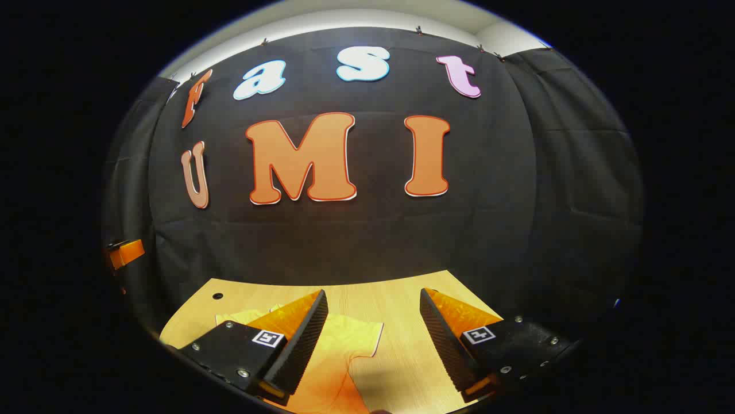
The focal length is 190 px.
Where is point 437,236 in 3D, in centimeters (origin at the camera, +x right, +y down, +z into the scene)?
(25.6, 9.9, 63.9)

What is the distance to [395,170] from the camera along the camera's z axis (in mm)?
539

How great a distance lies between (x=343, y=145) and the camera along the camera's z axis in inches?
19.65

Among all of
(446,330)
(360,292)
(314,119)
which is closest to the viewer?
(446,330)

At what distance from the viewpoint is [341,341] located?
0.361 m

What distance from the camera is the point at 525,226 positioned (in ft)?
1.760

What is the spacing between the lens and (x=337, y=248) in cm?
61.5

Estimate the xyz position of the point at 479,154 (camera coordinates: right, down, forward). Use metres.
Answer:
(0.408, -0.241, 0.558)

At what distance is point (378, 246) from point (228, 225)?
0.574 metres

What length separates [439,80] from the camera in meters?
0.469

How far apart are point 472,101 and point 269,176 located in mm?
795

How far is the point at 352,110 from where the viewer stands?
18.80 inches

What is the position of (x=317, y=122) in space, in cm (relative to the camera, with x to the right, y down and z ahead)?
(-14.9, -29.9, 47.2)

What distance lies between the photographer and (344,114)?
0.476 metres

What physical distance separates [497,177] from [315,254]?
76.7 centimetres

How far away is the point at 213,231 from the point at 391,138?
0.774 m

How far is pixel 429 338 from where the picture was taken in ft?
1.149

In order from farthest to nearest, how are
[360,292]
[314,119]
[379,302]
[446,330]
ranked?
[360,292] > [379,302] > [314,119] > [446,330]

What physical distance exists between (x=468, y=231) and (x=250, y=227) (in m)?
0.816

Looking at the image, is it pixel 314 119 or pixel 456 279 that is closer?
pixel 314 119

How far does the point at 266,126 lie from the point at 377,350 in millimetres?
774

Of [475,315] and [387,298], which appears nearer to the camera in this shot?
[475,315]

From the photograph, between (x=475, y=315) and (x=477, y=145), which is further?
(x=477, y=145)
